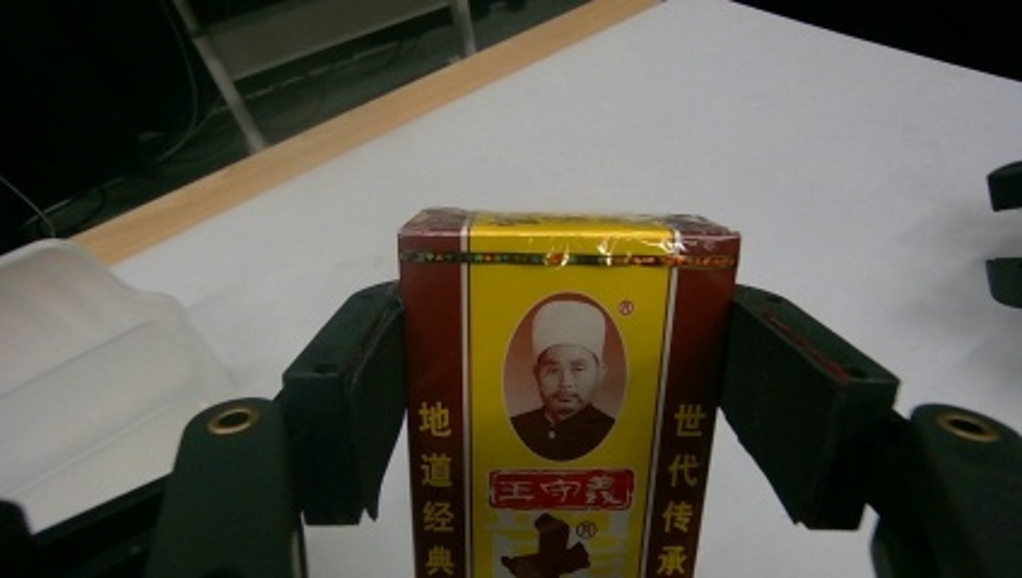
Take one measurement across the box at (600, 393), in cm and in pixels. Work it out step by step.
True span ≈ 5.3 cm
Edges: (410, 393), (717, 393)
Span in pixels = 717 - 410 = 307 px
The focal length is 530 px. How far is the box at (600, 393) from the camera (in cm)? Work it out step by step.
Depth = focal length · true span / span in pixels = 530 · 5.3 / 307 = 9.1 cm
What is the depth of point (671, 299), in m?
0.086
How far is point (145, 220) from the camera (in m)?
0.393
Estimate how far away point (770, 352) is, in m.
0.078
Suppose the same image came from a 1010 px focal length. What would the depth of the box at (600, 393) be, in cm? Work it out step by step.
Depth = focal length · true span / span in pixels = 1010 · 5.3 / 307 = 17.4 cm
